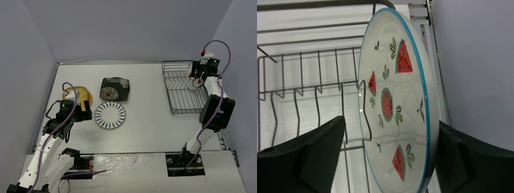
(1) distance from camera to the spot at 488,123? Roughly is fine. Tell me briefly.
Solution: Roughly 23 cm from the viewpoint.
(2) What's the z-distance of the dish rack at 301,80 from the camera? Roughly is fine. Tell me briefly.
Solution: Its depth is about 30 cm.
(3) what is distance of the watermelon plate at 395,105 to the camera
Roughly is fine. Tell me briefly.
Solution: The camera is 17 cm from the watermelon plate at 395,105.
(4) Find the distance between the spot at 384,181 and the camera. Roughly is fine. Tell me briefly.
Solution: Looks like 20 cm.
